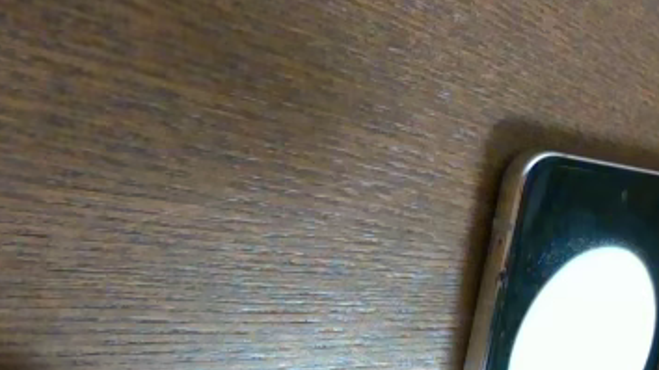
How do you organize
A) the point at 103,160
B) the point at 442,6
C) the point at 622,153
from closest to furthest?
the point at 103,160 < the point at 442,6 < the point at 622,153

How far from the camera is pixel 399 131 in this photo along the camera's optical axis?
0.395 feet

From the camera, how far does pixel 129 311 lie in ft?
0.332

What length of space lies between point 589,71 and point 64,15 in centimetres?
11.2

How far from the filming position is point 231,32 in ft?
0.340

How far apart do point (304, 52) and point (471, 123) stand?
41 mm

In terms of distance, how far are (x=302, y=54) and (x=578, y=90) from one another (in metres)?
0.072

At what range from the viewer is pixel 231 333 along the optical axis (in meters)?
0.110

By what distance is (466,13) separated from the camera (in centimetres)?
12.5

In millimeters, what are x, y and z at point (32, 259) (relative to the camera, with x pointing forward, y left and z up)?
(94, 43, -11)

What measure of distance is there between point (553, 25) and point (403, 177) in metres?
0.052

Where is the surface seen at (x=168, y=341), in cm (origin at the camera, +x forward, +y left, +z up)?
(10.5, 2.7, -2.7)

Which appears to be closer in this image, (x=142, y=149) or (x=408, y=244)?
(x=142, y=149)

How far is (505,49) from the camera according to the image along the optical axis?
0.428 feet

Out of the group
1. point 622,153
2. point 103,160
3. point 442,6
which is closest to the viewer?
point 103,160

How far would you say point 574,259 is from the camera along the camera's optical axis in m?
0.138

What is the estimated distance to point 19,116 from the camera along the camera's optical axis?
0.092m

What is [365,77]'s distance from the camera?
11.6 centimetres

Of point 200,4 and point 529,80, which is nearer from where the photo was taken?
point 200,4

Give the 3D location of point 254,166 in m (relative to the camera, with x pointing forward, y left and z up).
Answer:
(0.108, 0.013, 0.003)

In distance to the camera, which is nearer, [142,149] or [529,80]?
[142,149]

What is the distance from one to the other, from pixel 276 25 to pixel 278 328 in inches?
2.13

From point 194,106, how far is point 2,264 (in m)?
0.037
